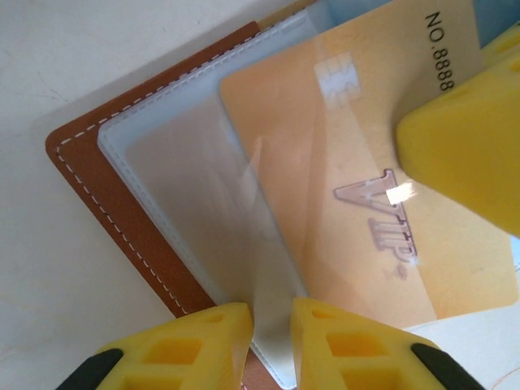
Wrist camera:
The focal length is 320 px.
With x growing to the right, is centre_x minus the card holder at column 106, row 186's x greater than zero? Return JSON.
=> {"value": "yes"}
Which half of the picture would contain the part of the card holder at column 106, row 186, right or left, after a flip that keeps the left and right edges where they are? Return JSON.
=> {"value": "left"}
